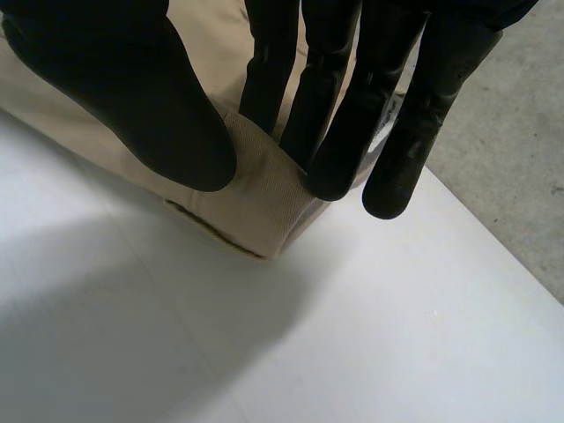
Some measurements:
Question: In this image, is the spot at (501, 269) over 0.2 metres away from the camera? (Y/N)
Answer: Y.

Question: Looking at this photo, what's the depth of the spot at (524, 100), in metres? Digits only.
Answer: 0.495

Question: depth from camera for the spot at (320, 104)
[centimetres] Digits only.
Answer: 13.8

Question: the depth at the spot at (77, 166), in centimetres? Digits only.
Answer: 15.4

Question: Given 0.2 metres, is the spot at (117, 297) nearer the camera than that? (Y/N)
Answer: Y.

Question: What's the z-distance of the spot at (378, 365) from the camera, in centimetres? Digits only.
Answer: 18.7

